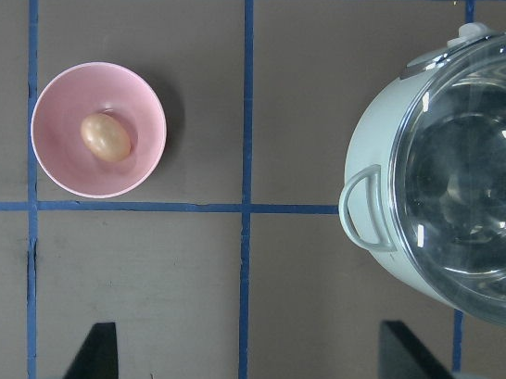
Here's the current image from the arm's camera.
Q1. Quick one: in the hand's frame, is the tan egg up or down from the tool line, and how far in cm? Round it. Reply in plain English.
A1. Estimate: 7 centimetres up.

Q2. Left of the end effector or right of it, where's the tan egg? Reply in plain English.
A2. Confirmed: left.

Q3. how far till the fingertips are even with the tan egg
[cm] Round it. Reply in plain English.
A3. It's 31 centimetres.

